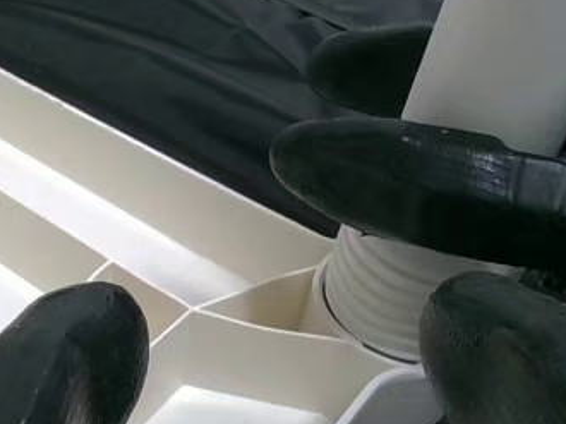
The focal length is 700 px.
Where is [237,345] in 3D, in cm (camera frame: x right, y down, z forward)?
(-1.2, 3.6, 18.6)

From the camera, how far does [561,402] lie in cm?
6.7

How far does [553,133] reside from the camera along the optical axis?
0.487 feet

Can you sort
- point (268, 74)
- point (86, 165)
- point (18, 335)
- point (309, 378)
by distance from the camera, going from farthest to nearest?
point (268, 74) → point (86, 165) → point (309, 378) → point (18, 335)

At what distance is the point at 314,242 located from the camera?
225 millimetres

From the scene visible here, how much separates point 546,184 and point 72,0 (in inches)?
13.15

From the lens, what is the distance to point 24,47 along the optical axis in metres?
0.34

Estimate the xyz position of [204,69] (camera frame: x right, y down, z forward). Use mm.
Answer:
(-41, -74, 368)

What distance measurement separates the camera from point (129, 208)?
0.26 m

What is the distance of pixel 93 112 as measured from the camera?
312 millimetres

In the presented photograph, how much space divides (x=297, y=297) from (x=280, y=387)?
1.12 inches

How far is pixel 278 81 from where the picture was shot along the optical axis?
14.71 inches

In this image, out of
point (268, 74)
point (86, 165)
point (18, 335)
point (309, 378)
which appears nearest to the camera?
point (18, 335)

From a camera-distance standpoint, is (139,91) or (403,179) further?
(139,91)

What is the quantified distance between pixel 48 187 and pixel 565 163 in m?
0.19

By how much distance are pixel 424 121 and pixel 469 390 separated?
0.08 metres

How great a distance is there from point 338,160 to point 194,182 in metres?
0.11

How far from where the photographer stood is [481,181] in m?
0.14

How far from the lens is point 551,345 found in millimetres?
71

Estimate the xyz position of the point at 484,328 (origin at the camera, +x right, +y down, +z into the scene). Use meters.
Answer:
(0.024, 0.014, 0.083)

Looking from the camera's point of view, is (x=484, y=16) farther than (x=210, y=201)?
No

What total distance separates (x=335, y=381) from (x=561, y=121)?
8.6 cm

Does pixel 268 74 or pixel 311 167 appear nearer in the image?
pixel 311 167
